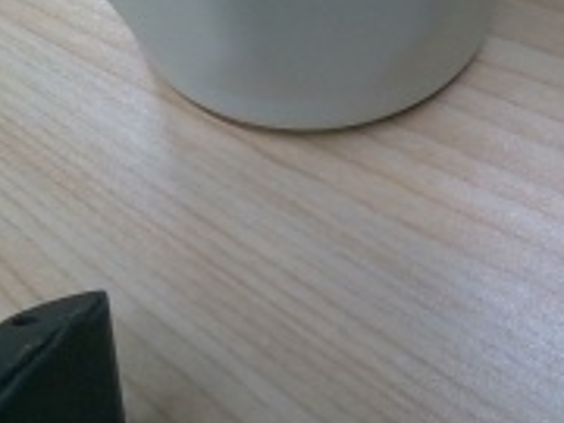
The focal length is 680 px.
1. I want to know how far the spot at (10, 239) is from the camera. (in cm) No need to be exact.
12
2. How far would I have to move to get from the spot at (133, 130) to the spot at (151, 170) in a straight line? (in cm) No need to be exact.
1
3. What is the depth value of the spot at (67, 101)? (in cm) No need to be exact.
13
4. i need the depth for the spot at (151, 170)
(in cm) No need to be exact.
12
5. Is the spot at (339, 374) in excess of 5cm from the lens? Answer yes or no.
yes
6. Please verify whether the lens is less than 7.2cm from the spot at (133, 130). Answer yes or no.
no
